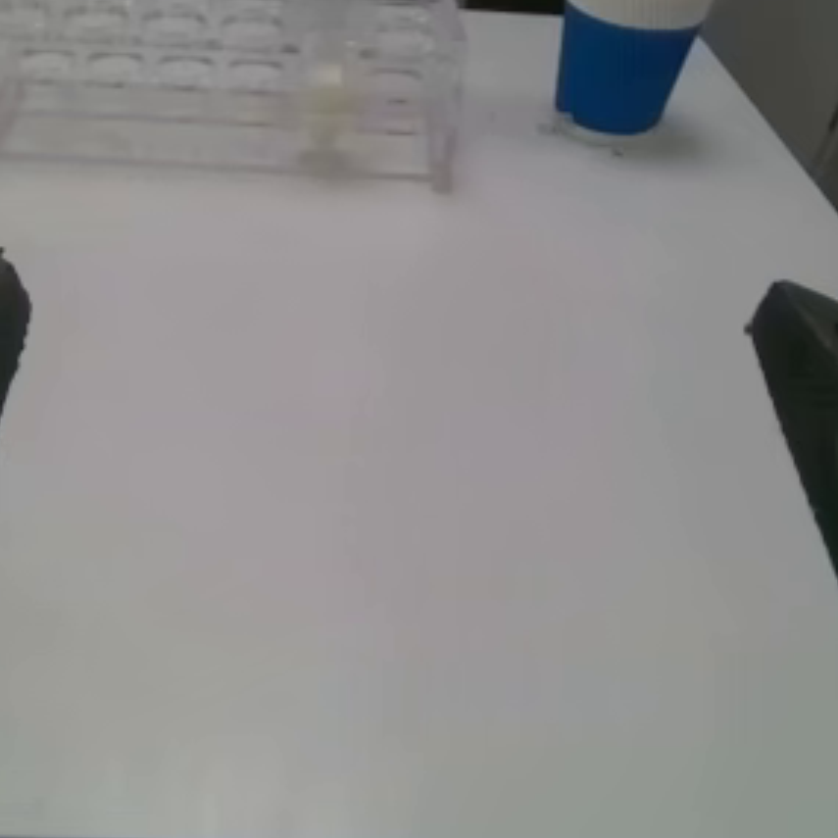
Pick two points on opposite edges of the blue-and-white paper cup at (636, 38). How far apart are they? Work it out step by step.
True span ≈ 6.6 cm
Edge pixels: (562, 32), (693, 44)
Span in the image = √((693 - 562)² + (44 - 32)²) = 132 px
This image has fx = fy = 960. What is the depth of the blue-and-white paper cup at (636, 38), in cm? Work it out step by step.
Distance = focal length × true span / span in the image = 960 × 6.6 / 132 = 48.0 cm
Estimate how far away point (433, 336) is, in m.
0.388
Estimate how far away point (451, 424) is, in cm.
35.0
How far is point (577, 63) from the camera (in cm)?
50.1
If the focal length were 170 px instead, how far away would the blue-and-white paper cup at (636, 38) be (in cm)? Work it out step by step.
Distance = focal length × true span / span in the image = 170 × 6.6 / 132 = 8.5 cm
